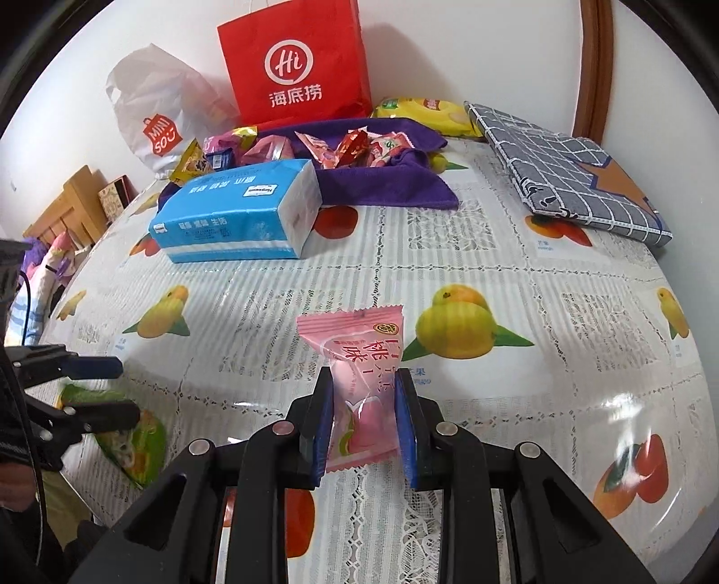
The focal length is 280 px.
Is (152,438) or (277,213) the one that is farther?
(277,213)

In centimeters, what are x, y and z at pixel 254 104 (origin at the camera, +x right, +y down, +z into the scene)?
(-19.3, -34.9, 35.9)

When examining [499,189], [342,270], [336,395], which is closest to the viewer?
[336,395]

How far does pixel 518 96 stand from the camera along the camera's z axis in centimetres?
37.4

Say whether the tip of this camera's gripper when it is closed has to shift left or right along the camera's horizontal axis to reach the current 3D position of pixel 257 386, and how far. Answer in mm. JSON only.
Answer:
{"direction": "left", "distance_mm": 66}

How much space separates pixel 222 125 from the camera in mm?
388

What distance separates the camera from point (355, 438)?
99 millimetres

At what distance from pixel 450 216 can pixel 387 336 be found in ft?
0.555

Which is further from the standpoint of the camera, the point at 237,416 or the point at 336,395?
the point at 237,416

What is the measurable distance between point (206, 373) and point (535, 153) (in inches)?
17.94

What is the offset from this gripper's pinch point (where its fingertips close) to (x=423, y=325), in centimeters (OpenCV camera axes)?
(3.6, -2.4, 4.4)

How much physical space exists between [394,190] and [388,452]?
0.224 metres

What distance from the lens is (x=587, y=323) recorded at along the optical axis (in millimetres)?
157

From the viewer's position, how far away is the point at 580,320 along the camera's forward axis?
16.0cm

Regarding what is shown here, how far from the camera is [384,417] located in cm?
10.1

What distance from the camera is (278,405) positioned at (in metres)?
0.145

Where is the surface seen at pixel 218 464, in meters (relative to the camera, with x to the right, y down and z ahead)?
(-0.043, 0.046, 0.063)

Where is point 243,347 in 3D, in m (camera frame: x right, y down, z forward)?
(-0.082, 0.028, 0.173)

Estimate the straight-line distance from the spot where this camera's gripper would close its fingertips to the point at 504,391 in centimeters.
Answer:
8.0

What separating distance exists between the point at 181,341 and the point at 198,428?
0.075 metres

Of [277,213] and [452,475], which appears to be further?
[277,213]

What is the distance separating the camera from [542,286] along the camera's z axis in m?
0.183

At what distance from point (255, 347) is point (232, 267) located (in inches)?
3.67

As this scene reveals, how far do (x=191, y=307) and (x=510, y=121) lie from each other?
0.566 meters

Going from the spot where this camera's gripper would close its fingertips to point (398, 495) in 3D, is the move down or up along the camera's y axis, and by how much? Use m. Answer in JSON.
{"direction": "down", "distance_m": 0.058}

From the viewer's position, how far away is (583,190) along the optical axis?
8.98 inches

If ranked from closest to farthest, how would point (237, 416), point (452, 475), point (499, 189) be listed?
point (452, 475)
point (237, 416)
point (499, 189)
